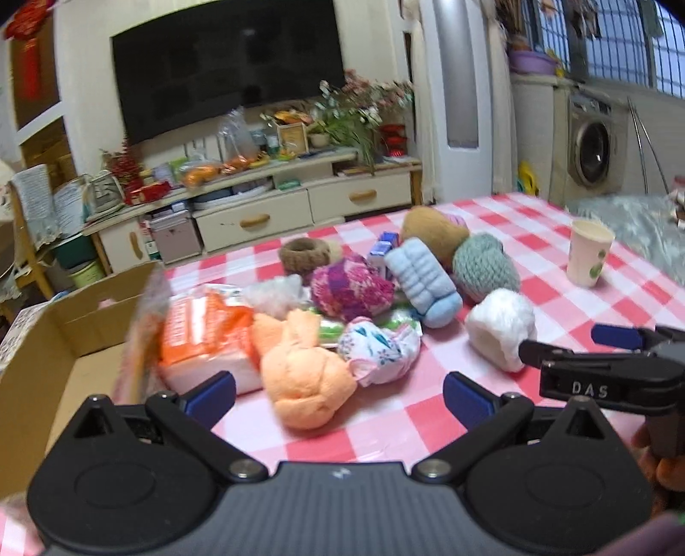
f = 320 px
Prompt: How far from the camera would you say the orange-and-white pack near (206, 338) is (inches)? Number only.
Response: 10.0

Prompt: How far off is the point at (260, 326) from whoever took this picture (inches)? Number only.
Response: 10.6

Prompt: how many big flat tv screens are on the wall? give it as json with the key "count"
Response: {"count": 1}

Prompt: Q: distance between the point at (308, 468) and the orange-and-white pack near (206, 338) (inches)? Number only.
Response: 8.7

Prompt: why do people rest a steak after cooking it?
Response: so it keeps its juices

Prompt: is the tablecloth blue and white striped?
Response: no, it's red and white checked

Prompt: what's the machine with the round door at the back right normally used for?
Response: it's used for washing clothes.

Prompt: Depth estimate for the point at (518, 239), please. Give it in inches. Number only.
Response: 18.2

